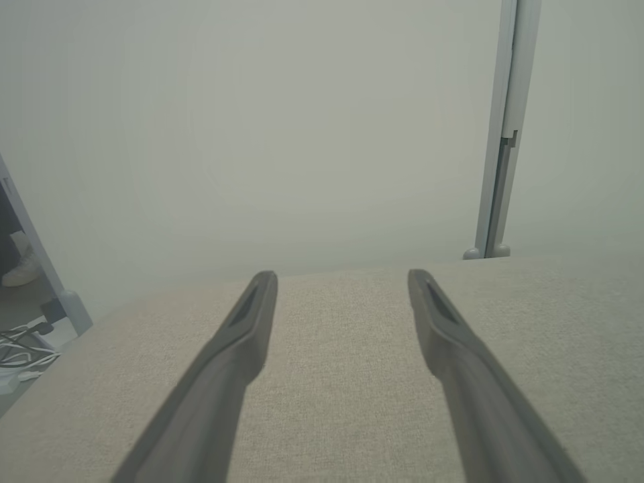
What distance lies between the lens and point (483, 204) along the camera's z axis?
28.42 inches

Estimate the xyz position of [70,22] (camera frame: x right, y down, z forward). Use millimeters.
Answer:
(-419, -365, 567)

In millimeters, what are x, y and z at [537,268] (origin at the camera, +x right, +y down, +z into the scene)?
(293, 37, 418)

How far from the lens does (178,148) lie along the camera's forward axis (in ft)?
2.152

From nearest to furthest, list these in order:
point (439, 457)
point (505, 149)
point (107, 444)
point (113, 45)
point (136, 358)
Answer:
1. point (439, 457)
2. point (107, 444)
3. point (136, 358)
4. point (113, 45)
5. point (505, 149)

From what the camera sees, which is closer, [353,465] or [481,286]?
[353,465]

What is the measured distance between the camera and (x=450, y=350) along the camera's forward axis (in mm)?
76

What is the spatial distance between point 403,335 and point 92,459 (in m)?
0.281

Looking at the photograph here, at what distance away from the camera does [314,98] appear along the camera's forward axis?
0.633 m

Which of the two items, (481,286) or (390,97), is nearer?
(481,286)

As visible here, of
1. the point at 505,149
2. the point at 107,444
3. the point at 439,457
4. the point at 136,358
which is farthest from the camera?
the point at 505,149

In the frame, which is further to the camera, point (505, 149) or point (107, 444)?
point (505, 149)

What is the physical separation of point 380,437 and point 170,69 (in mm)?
662

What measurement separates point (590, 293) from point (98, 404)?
0.529m

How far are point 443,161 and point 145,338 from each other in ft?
2.019

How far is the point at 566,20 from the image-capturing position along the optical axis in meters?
0.585

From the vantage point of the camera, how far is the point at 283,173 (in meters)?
0.682

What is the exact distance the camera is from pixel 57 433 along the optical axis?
279 mm

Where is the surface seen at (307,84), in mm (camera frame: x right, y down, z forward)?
(-26, -292, 623)

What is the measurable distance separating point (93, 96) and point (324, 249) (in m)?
0.517

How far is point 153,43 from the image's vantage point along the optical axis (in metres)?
0.588

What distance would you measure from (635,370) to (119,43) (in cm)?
83.3

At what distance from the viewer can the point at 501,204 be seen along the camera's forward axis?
725 millimetres
